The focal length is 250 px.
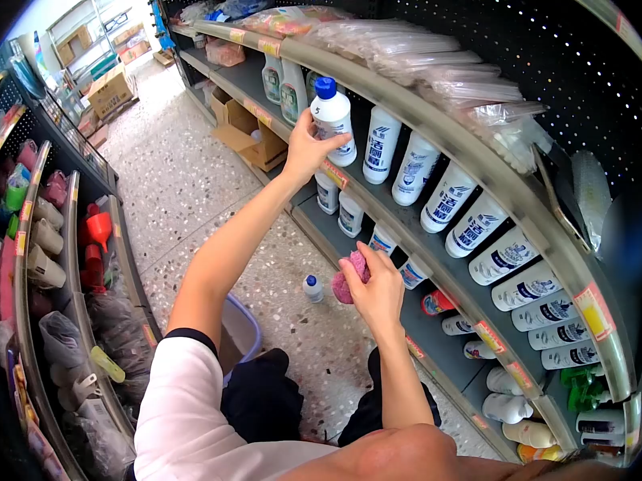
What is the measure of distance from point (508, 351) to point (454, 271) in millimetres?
222

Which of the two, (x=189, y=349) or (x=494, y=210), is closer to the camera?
(x=189, y=349)

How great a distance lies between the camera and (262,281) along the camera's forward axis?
941mm

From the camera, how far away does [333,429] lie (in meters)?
0.698

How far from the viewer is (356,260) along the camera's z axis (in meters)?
0.353

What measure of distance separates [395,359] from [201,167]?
1.276 metres

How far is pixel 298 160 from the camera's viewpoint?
0.373m

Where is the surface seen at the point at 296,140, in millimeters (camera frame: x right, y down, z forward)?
(-40, -162, 374)

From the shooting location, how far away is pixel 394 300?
0.319 meters

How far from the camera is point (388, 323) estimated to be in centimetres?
31.4

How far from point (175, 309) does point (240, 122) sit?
820mm

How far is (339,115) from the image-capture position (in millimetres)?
330

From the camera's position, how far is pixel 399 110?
10.93 inches

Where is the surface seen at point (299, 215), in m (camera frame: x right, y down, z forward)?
(-0.079, -0.092, 0.898)

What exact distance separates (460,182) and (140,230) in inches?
52.45

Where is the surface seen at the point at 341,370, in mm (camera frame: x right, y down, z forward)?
(72, 464, 791)

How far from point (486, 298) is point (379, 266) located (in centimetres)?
30.9

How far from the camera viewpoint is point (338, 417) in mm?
713

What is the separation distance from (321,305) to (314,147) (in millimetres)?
651
